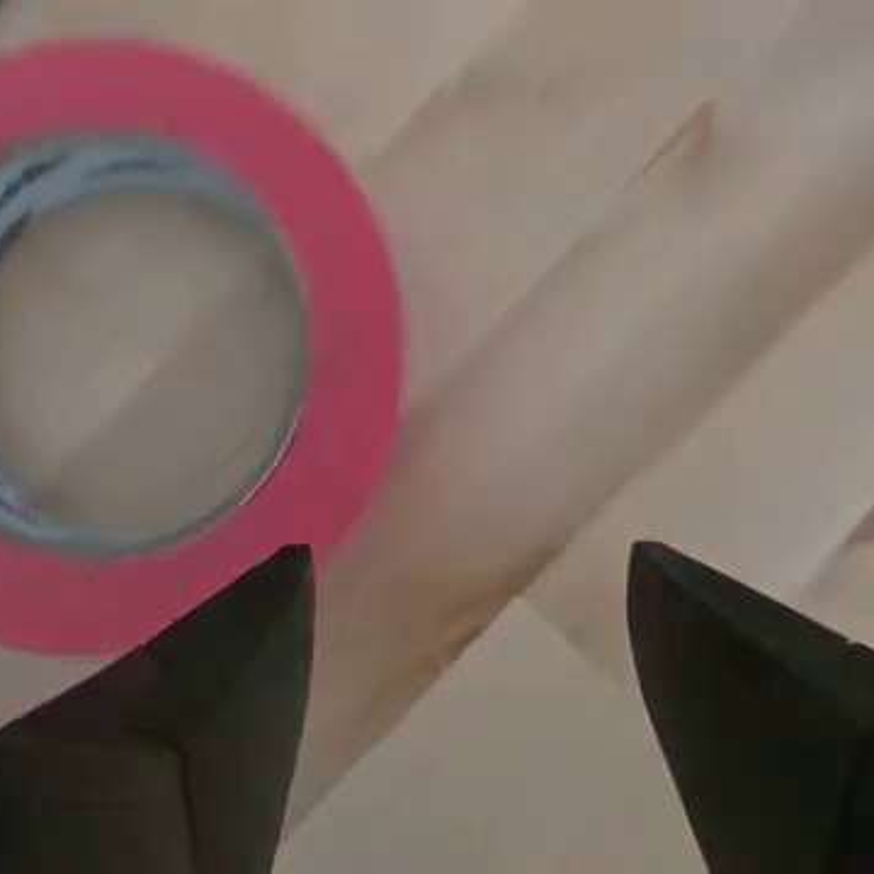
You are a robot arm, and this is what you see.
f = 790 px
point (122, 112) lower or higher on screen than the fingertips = higher
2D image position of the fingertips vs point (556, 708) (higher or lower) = higher
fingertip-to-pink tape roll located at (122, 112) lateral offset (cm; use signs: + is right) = -6.4
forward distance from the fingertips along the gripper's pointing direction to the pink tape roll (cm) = 6.7
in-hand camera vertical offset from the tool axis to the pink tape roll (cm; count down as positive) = -6.2
